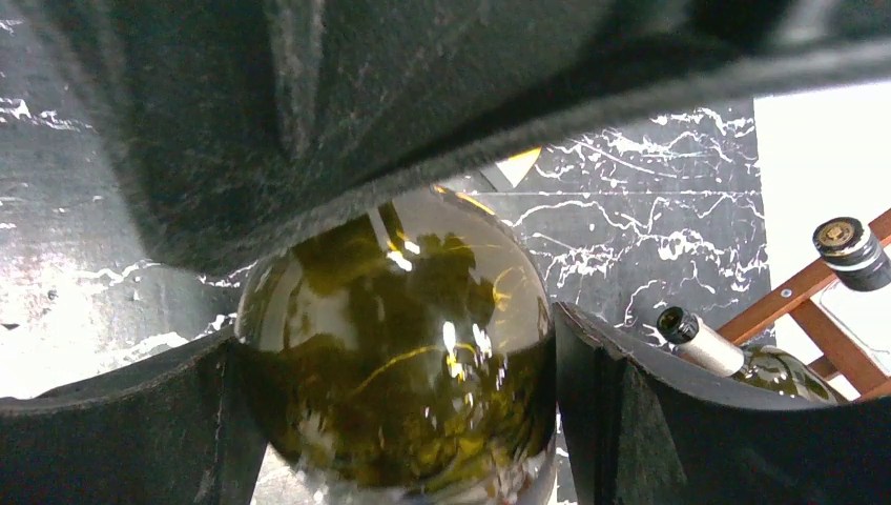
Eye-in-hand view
gap between jaw tips and the wooden wine rack located at 843,360 (cm)?
Roughly 33.6 cm

How far ahead of the fingertips is the wine bottle located at 862,253, measured along the gripper's pointing direction (cm)?
Roughly 9.6 cm

Determine the left-right offset of the wine bottle located at 862,253 from the fingertips. (Unit: cm)
Right by 26.7 cm

